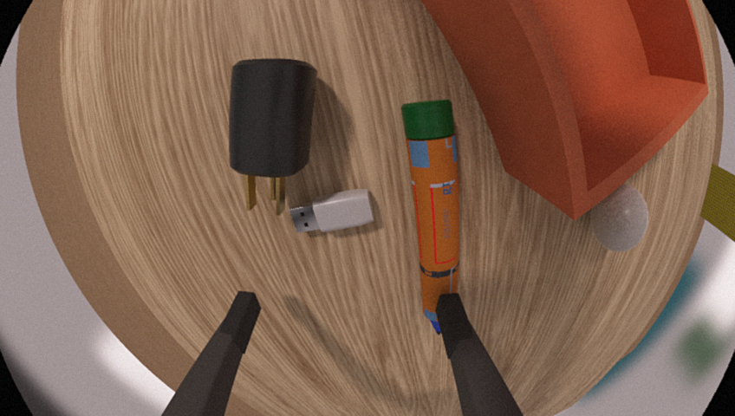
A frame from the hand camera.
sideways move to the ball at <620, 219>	Right 13.8 centimetres
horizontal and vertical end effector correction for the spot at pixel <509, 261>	Right 9.2 centimetres; up 0.7 centimetres
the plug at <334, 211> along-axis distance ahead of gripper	1.3 centimetres
